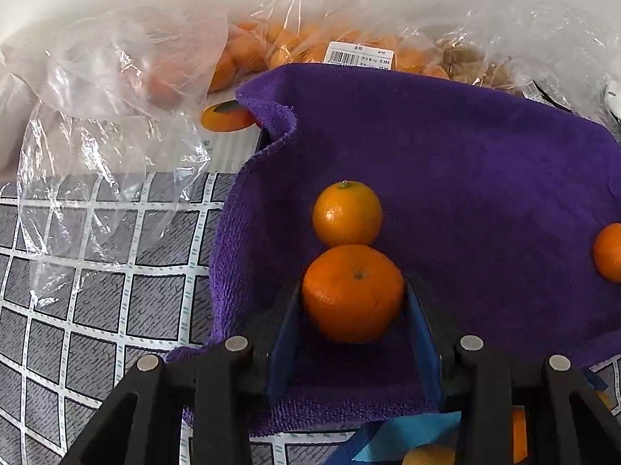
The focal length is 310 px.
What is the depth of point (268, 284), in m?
0.12
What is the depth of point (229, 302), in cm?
9.9
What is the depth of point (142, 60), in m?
0.16
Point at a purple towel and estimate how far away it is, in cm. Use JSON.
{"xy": [496, 189], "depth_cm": 19.6}
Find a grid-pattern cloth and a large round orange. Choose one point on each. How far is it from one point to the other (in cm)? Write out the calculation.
Grid-pattern cloth: pixel (128, 314), depth ≈ 11.9 cm
Large round orange: pixel (351, 292), depth ≈ 10.8 cm
Difference across the image ≈ 11.8 cm
Depth difference = 11.9 - 10.8 = 1.1 cm
Distance = √(difference across the image² + depth difference²) = √(11.8² + 1.1²) = 11.9 cm
